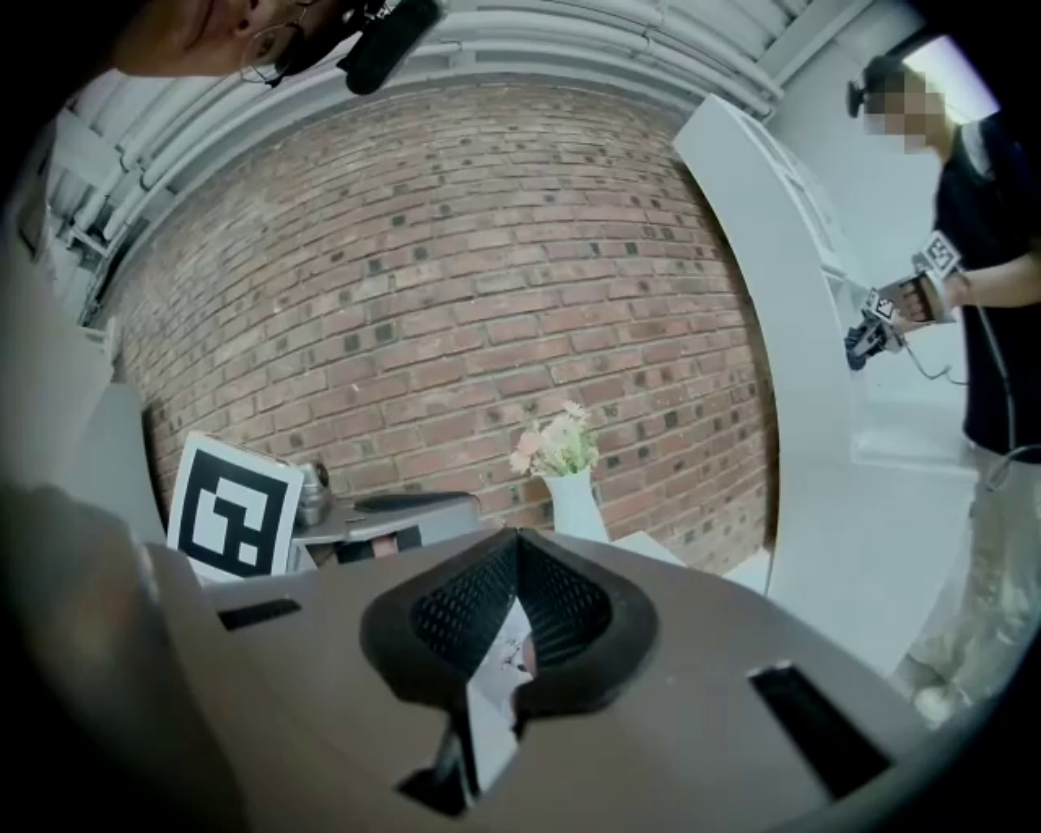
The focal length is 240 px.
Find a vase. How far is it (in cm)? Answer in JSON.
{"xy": [576, 513], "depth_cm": 36.8}
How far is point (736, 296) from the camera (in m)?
0.613
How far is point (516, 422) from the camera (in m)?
0.519
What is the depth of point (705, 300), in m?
0.592
